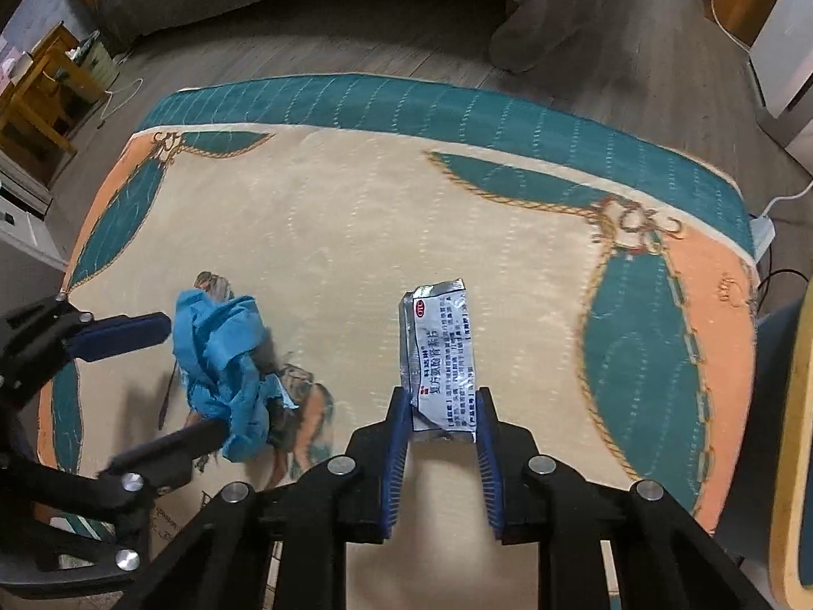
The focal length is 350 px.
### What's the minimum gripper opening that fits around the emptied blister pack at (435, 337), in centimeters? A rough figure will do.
About 3 centimeters across.

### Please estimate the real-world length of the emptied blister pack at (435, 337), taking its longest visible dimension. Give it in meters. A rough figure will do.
Roughly 0.06 meters at its longest.

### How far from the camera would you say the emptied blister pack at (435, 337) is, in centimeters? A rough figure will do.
I'd say 12 centimeters.

